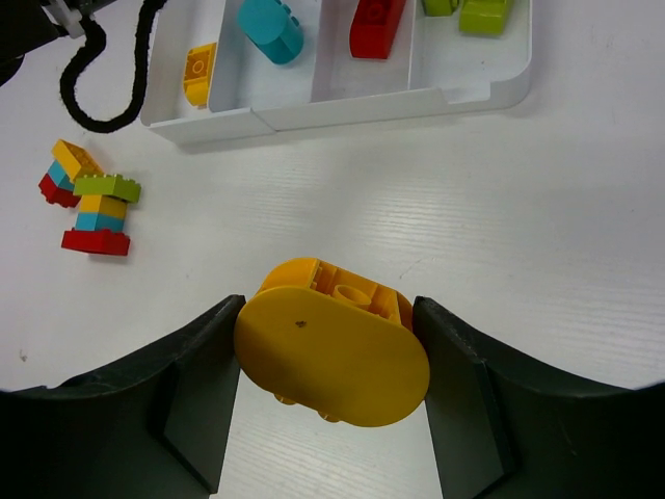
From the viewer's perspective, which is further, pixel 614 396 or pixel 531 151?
pixel 531 151

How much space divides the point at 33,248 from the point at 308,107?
1.316 ft

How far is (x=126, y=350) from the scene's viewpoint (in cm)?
40.1

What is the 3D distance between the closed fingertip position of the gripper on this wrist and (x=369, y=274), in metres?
0.167

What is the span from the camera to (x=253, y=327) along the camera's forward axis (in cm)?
12.1

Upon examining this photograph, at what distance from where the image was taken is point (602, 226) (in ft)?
0.839

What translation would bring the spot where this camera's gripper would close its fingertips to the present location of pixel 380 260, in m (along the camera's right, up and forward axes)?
(0.039, 0.011, 0.163)

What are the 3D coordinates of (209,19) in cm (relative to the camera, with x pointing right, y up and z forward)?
(-13.0, 24.8, 44.0)

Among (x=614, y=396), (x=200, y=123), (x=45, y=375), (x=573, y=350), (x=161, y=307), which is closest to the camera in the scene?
(x=614, y=396)

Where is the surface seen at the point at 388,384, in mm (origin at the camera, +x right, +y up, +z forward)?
(18, -41, 123)

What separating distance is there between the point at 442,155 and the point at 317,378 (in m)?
0.231

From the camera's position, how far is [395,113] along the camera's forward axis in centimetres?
31.9

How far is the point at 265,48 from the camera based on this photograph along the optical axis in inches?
14.26

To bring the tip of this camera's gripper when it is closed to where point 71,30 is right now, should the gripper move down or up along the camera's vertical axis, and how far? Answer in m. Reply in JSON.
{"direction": "up", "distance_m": 0.124}

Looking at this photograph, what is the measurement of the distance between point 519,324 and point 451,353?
0.629ft

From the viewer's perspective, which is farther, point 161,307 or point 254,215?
point 161,307

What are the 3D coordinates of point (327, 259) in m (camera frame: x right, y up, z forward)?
(-0.001, -0.009, 0.330)

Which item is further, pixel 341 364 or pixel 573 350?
pixel 573 350

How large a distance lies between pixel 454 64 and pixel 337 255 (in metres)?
0.173

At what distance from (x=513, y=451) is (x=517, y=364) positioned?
21 millimetres

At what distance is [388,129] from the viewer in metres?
0.330

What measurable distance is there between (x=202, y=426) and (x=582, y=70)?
0.318 m

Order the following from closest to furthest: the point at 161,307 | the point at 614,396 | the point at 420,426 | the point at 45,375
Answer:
the point at 614,396 → the point at 420,426 → the point at 161,307 → the point at 45,375

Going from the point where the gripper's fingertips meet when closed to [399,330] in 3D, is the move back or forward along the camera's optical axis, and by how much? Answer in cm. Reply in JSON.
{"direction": "back", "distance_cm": 3.2}

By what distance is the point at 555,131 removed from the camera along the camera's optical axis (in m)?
0.278

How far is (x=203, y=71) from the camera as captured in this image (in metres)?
0.401

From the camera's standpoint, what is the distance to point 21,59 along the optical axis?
190 millimetres
